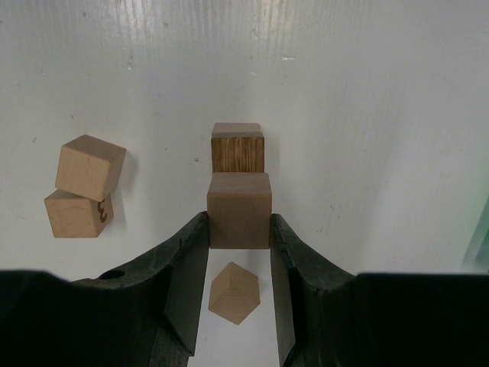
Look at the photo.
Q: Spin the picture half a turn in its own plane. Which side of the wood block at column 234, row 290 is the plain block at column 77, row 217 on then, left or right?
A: right
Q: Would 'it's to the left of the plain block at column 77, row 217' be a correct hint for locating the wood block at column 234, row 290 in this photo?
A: no
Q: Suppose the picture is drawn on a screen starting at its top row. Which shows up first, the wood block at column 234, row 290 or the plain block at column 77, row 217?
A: the plain block
